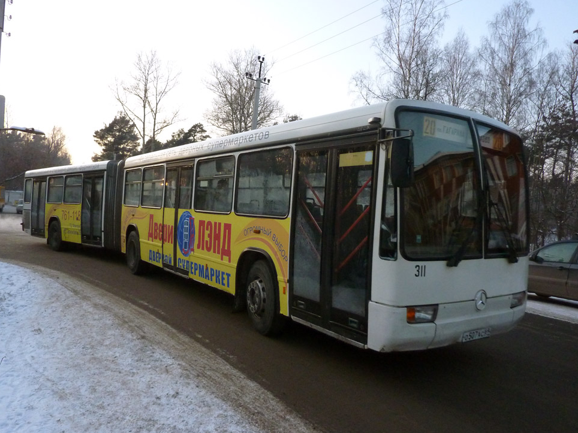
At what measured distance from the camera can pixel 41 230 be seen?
1613 cm

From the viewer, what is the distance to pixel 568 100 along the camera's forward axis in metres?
27.2

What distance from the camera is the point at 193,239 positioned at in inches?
326

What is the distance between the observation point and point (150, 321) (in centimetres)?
685

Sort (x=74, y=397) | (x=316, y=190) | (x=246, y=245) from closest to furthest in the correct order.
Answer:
1. (x=74, y=397)
2. (x=316, y=190)
3. (x=246, y=245)

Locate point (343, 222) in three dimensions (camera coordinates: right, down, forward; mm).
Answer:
(590, 66, 4989)

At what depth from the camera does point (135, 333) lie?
20.2ft

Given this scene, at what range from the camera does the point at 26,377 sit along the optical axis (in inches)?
180

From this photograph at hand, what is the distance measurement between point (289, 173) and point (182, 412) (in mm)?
3144

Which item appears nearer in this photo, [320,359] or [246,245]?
[320,359]

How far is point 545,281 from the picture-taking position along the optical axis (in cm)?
1002

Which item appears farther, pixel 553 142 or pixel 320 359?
pixel 553 142

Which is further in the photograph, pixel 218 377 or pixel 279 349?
pixel 279 349

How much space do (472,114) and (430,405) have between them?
9.98 feet

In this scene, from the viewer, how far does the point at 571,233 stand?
19.5 meters

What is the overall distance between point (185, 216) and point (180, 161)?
1.19 m

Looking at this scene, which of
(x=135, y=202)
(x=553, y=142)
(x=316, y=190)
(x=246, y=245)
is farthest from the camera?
(x=553, y=142)

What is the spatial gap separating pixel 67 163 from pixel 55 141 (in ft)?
20.8

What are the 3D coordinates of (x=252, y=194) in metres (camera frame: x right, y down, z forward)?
(-0.54, -0.33, 6.73)

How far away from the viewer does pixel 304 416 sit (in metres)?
4.05

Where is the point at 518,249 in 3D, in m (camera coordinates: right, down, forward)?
(2.64, 0.38, 5.28)

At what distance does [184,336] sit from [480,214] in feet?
13.3

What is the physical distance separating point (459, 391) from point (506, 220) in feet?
6.36
